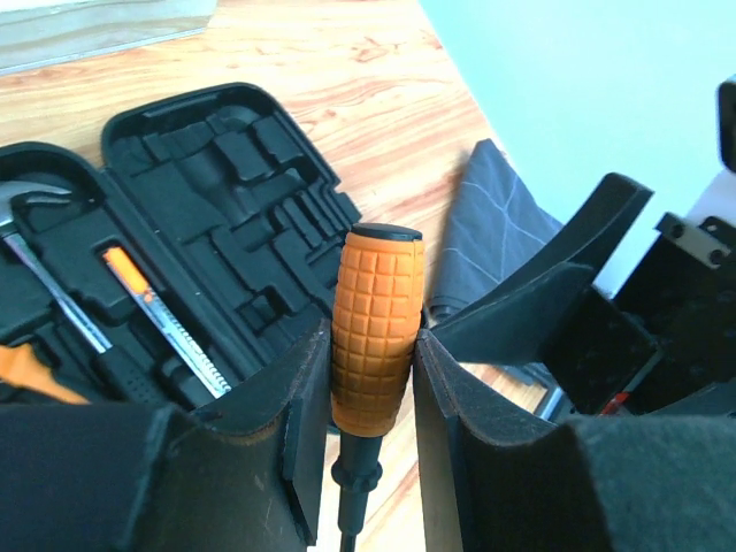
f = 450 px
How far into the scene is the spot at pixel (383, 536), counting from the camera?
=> I'd say 32.7cm.
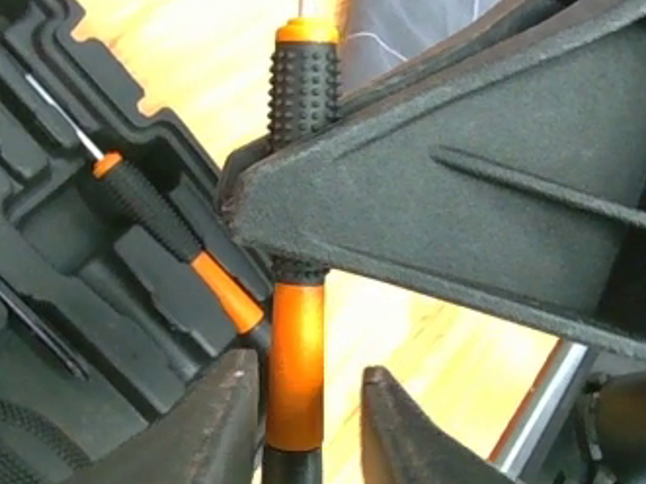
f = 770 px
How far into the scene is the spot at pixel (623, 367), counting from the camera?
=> I'd say 42.2cm.
